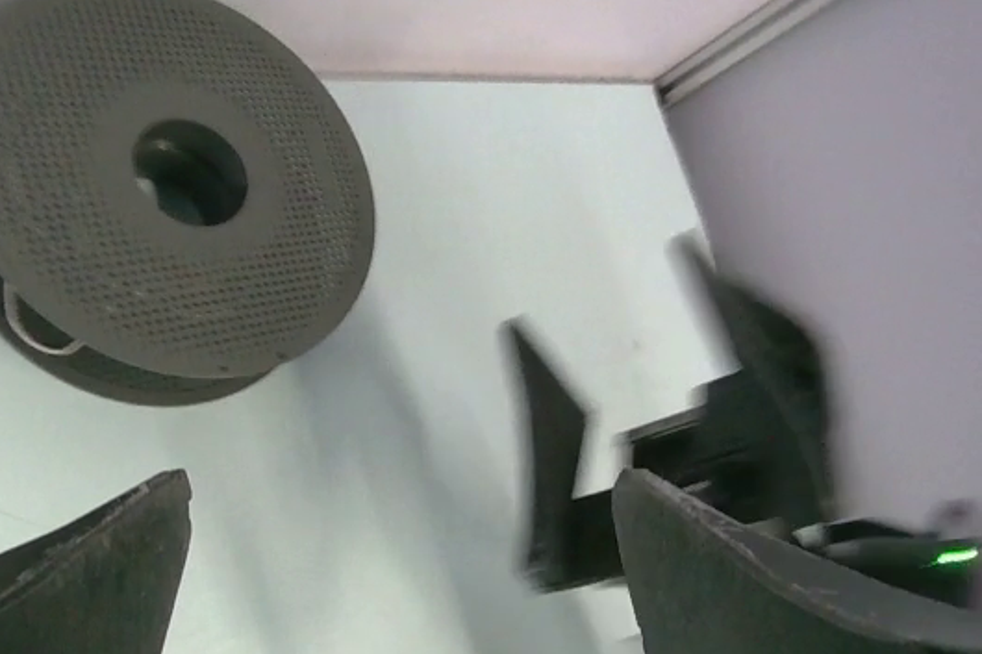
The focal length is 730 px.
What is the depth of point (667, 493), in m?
0.124
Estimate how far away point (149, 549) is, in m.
0.124
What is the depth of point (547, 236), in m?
0.571
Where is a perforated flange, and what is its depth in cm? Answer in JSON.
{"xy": [158, 173], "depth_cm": 35.2}
